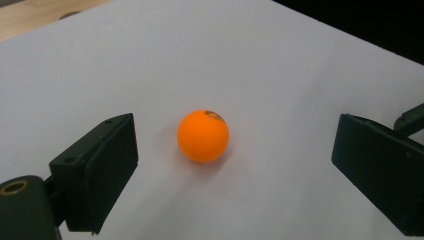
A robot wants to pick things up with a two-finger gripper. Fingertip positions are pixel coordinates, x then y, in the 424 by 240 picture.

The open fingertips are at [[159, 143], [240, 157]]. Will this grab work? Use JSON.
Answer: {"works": true}

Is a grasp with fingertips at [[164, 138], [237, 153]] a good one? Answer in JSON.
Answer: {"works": true}

